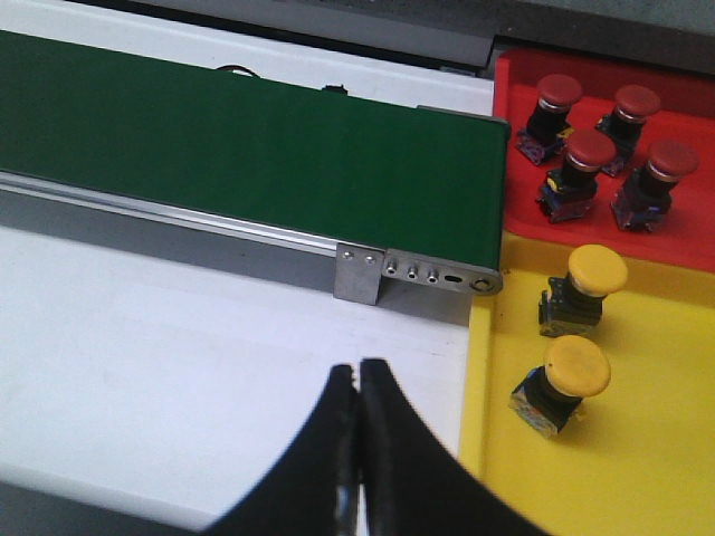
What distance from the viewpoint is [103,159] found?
0.40 metres

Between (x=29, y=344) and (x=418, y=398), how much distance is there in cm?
27.6

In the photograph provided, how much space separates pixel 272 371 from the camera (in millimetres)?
390

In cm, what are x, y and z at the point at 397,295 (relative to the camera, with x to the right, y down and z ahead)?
(3.4, 3.2, 43.5)

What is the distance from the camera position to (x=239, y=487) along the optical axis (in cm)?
34.4

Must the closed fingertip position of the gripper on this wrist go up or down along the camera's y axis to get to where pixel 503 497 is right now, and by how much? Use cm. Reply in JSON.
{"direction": "down", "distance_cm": 12.1}

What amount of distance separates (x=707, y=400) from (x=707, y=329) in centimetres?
6.0

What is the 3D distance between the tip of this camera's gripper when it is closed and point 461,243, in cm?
27.4

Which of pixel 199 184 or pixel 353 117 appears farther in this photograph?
pixel 353 117

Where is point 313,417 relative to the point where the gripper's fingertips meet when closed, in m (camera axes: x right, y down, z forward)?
(-0.010, -0.006, -0.027)

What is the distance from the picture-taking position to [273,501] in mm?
67

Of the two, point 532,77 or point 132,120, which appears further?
point 532,77

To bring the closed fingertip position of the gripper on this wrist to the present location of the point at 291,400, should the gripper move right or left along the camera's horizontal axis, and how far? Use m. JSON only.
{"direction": "left", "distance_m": 0.046}

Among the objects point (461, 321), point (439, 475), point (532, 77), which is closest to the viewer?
point (439, 475)

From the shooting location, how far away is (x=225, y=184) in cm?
39.5

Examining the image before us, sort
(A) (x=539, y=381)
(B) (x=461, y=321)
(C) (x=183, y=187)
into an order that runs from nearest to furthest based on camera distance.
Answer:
1. (A) (x=539, y=381)
2. (C) (x=183, y=187)
3. (B) (x=461, y=321)

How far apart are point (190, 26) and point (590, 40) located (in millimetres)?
421

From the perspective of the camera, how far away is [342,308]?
424mm

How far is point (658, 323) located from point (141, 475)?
1.271 feet

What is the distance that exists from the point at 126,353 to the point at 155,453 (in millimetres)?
77

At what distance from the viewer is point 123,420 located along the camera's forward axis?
0.36 meters

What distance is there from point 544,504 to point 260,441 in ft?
0.60

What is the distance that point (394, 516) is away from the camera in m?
0.06

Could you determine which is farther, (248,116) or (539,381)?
(248,116)

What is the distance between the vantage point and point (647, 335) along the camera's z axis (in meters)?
0.42

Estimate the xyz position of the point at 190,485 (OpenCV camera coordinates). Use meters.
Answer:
(-0.101, 0.142, 0.343)

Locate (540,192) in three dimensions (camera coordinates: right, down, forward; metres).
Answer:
(0.163, -0.055, 0.484)
